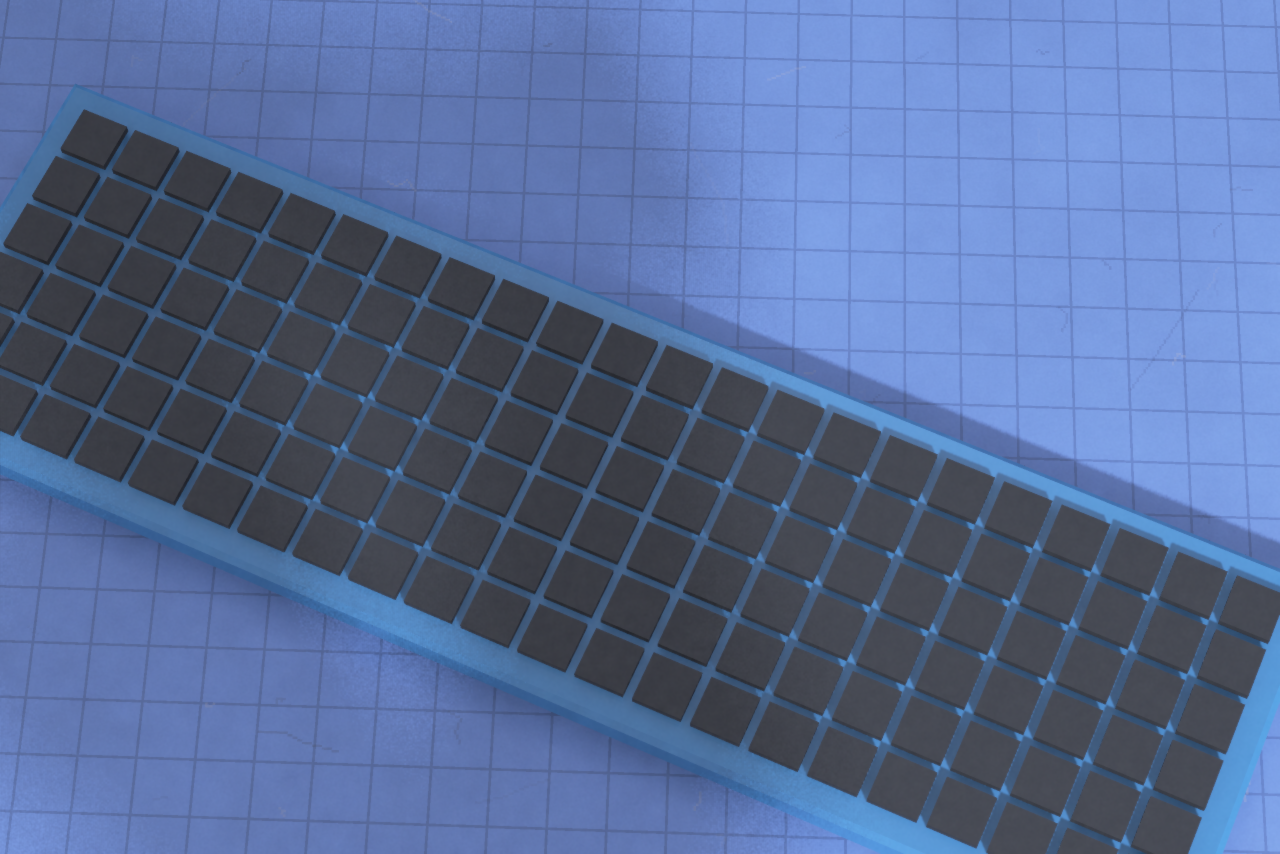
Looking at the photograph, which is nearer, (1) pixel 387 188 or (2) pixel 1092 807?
(2) pixel 1092 807

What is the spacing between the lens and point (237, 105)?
96.3cm

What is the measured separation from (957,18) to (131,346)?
11.73 inches

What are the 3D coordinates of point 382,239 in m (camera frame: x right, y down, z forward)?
(-0.083, -0.060, 0.923)

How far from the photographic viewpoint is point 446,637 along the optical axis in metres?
0.872

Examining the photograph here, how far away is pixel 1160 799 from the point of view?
85.1 centimetres

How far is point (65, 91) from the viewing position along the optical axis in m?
0.965

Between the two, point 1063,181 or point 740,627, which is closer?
point 740,627

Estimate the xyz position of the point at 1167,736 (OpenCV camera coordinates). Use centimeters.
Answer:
(15.7, 9.2, 85.8)

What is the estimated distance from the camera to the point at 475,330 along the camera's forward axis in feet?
2.996

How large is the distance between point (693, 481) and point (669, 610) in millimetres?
42

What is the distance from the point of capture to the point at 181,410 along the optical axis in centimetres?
89.9

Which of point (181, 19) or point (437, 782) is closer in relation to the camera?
point (437, 782)

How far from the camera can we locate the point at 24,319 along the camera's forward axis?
3.004 ft

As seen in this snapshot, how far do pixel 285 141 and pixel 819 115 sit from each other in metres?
0.178

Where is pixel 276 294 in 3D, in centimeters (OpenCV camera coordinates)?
(-11.6, -4.2, 91.5)

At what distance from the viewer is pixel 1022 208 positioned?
94.5cm

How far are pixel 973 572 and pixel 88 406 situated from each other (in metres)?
0.281

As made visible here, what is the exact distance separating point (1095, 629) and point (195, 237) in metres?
0.312

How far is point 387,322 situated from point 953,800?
23.3cm

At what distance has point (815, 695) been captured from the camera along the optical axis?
86.1cm
